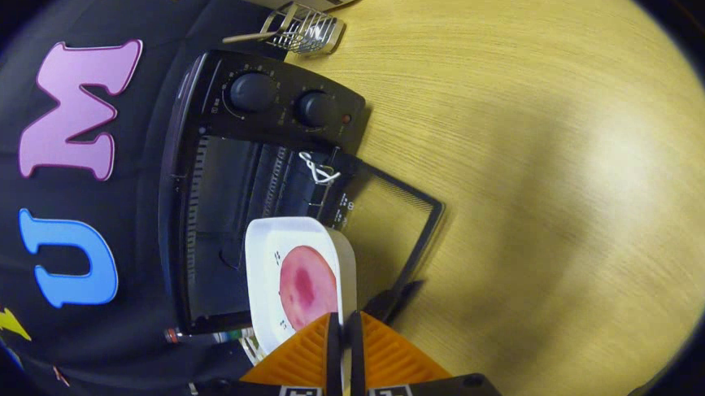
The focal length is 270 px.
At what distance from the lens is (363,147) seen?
291 mm

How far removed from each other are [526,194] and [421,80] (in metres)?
0.162

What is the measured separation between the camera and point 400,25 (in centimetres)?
25.4

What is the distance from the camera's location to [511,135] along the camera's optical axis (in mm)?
187

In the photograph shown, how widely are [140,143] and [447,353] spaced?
68.7 centimetres

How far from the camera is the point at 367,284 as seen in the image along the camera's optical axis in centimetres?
28.1

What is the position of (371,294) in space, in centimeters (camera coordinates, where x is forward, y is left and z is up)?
(27.6, -2.1, -12.2)

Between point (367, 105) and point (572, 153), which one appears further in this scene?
point (367, 105)

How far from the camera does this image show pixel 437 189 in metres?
0.233

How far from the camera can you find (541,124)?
168mm

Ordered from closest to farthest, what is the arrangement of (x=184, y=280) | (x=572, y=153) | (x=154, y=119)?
(x=572, y=153), (x=184, y=280), (x=154, y=119)

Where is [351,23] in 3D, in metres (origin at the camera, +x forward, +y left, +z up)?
(0.309, 0.000, 0.294)

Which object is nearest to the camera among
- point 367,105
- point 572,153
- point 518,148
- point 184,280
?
point 572,153

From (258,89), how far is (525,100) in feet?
0.698

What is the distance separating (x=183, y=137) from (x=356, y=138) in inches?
6.89

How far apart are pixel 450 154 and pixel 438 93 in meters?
0.070

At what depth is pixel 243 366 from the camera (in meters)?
0.773

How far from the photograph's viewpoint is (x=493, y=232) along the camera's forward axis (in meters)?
0.197

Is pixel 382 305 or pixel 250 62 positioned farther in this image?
pixel 382 305

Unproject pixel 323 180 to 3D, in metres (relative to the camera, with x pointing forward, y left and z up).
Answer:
(0.250, 0.028, 0.020)

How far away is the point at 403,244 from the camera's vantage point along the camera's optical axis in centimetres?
25.3

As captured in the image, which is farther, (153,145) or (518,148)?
(153,145)

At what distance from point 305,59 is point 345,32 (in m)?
0.094
